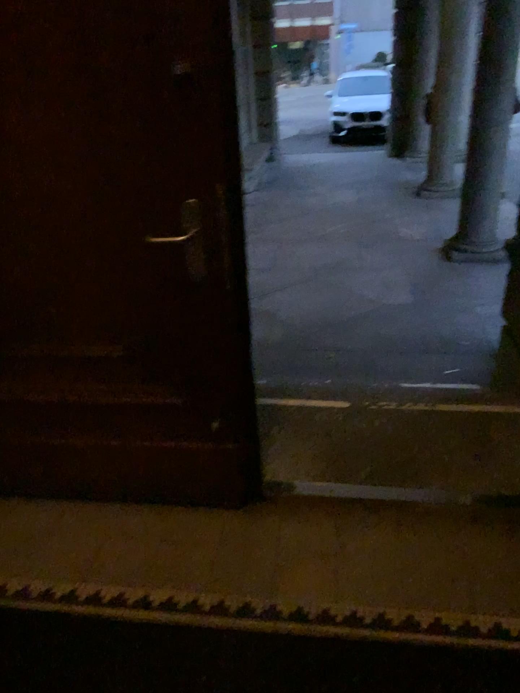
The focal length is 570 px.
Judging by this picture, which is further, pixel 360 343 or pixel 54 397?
pixel 360 343

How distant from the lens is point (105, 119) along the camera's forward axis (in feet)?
5.04

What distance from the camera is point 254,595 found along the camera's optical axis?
69.3 inches

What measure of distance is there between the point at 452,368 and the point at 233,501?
2.81 meters

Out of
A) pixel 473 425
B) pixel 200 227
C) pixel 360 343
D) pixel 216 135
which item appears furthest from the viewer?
pixel 360 343

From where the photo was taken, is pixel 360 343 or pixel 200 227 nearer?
pixel 200 227

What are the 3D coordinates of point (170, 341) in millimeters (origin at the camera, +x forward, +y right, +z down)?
(1828, -281, 7)

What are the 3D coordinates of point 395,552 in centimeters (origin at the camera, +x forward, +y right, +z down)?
(188, 45, 70)

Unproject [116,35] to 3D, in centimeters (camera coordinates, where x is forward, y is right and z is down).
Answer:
(144, -36, -76)

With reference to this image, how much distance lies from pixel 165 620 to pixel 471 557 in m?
0.98

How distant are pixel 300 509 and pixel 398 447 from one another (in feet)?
1.66

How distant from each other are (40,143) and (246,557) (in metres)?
1.42

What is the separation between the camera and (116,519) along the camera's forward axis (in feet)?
6.82

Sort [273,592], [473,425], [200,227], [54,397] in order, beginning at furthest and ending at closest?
[473,425] → [54,397] → [273,592] → [200,227]

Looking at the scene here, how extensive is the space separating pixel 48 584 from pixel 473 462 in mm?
1570

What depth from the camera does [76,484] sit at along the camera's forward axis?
84.4 inches

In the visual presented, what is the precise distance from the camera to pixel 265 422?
100.0 inches

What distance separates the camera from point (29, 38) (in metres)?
1.48

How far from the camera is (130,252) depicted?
1.70 m

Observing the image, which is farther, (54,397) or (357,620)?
(54,397)

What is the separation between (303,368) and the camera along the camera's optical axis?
452 cm

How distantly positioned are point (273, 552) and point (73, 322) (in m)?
1.01

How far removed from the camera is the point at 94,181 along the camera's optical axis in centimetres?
162
